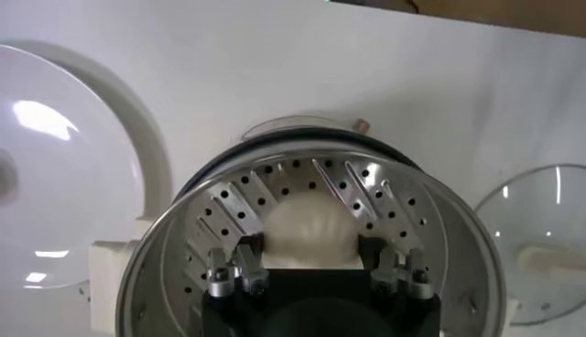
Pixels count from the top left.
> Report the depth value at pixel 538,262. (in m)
about 0.428 m
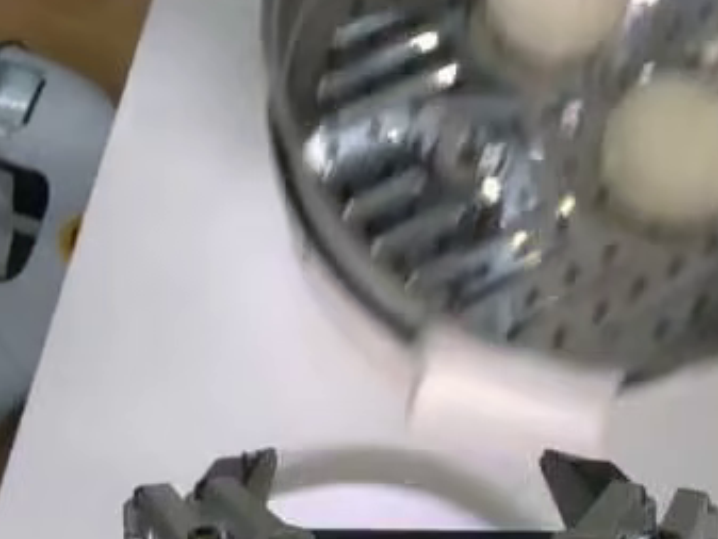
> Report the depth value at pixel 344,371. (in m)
about 0.474 m
